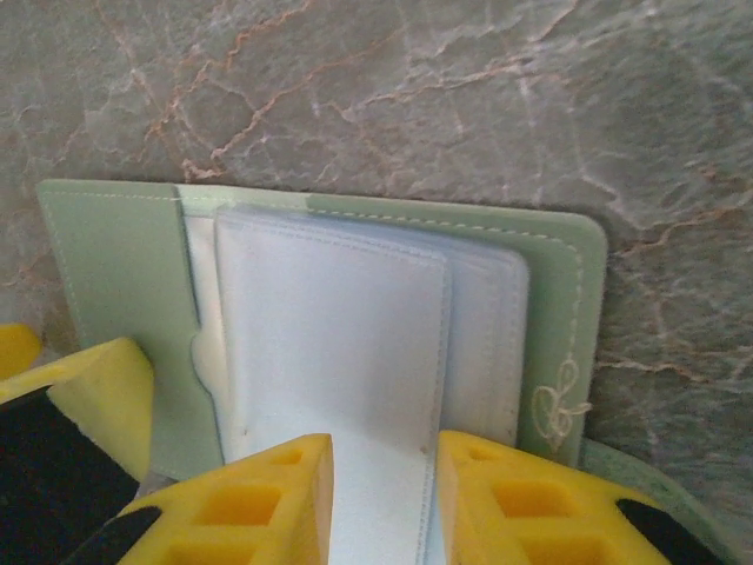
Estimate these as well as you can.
(1) Sweeping your gaze from the left side of the picture, which of the open wallet seen at (111, 259) or the pale inner sleeve seen at (330, 318) would you notice later?
Solution: the pale inner sleeve
(2) A time-of-flight sensor at the camera times light round trips. Which gives the shorter round trip: the pale inner sleeve seen at (330, 318) or the open wallet seen at (111, 259)?
Solution: the pale inner sleeve
(3) If you subtract the horizontal image position of the open wallet seen at (111, 259) from that of the pale inner sleeve seen at (330, 318), measured from the left edge, is the result positive?
Solution: yes
(4) If the pale inner sleeve seen at (330, 318) gets picked up only if it is not closer to the camera than the open wallet seen at (111, 259), does the pale inner sleeve seen at (330, 318) get picked up?
Solution: no
